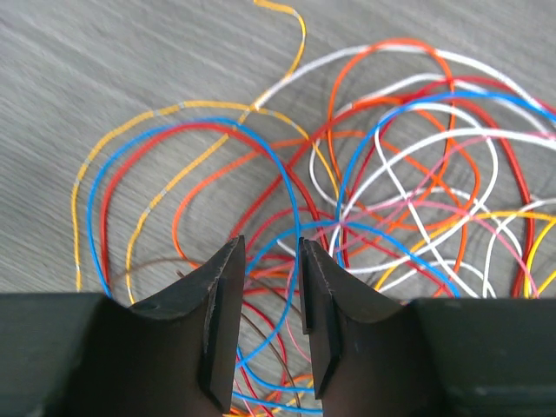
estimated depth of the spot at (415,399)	3.7 centimeters
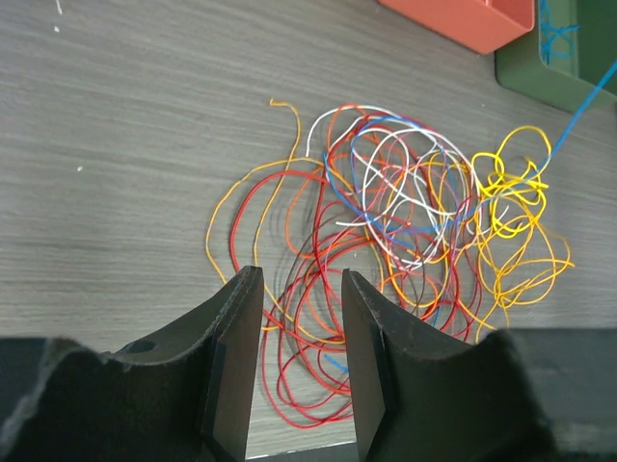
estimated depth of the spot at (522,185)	47.9 centimeters
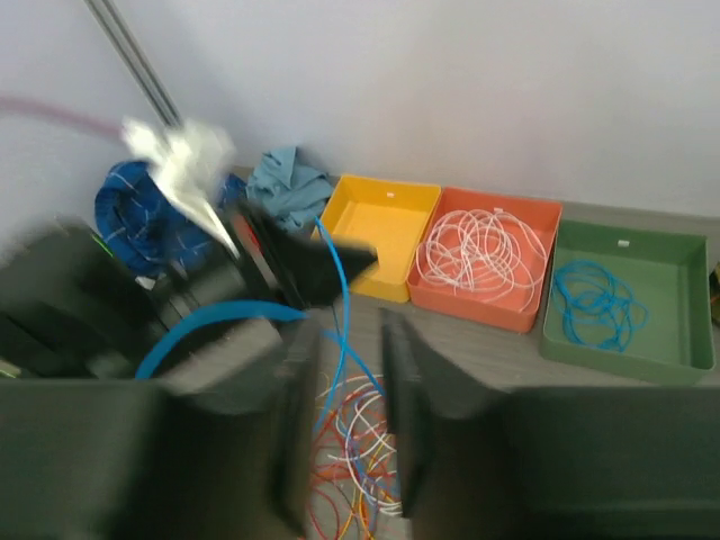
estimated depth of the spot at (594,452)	3.1 centimeters
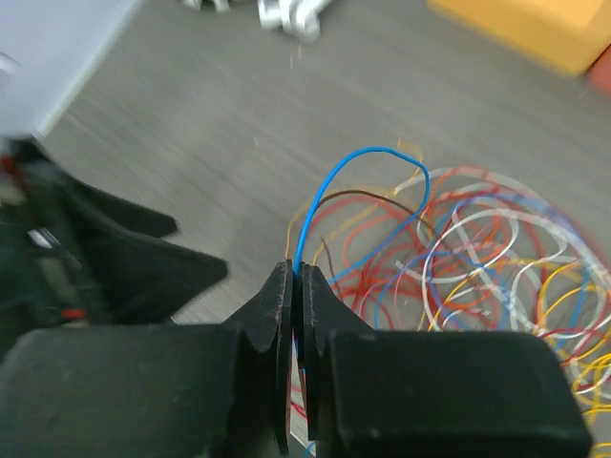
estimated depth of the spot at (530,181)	35.0 centimeters
